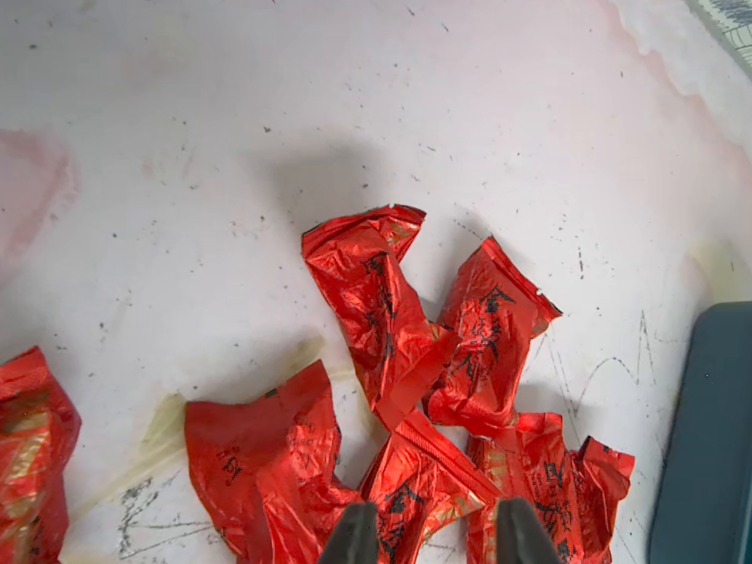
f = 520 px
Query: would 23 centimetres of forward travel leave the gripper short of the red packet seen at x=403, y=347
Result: no
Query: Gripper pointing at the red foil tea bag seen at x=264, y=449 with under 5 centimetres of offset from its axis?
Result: no
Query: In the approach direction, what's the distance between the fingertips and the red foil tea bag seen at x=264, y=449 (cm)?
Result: It's 6.7 centimetres.
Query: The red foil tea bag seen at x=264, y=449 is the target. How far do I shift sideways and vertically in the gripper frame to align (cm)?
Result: Move the gripper 6.0 centimetres left and 5.5 centimetres down.
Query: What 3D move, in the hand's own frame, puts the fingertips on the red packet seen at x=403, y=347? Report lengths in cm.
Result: The hand-frame displacement from the fingertips to the red packet seen at x=403, y=347 is 1.5 centimetres left, 5.8 centimetres down and 12.4 centimetres forward.
